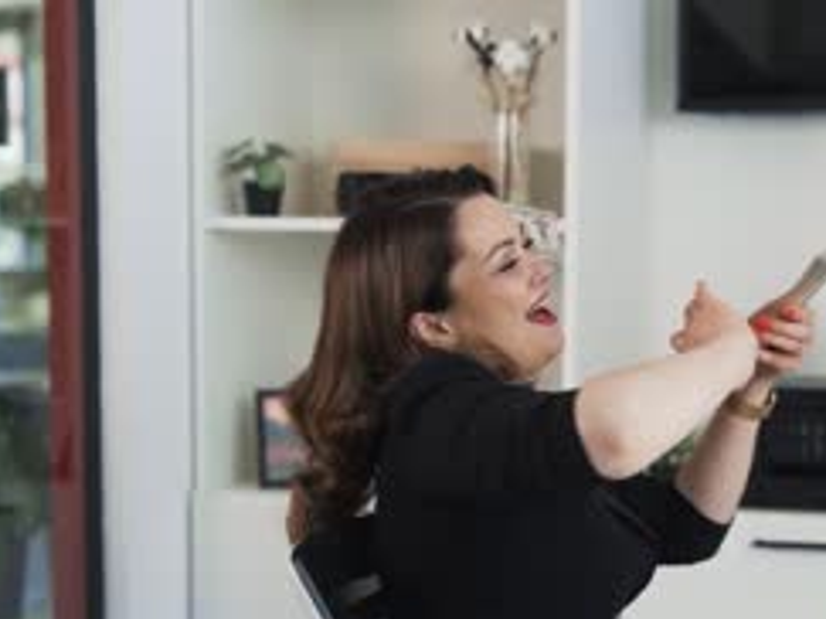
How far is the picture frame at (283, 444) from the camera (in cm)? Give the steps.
Endpoints: (278, 388), (282, 489)
Real size ≈ 17.9 cm
Size in the image = √((282 - 278)² + (489 - 388)²) = 101 px
Focal length ≈ 2320 px
Depth = focal length × real size / size in the image = 2320 × 17.9 / 101 = 411.2 cm
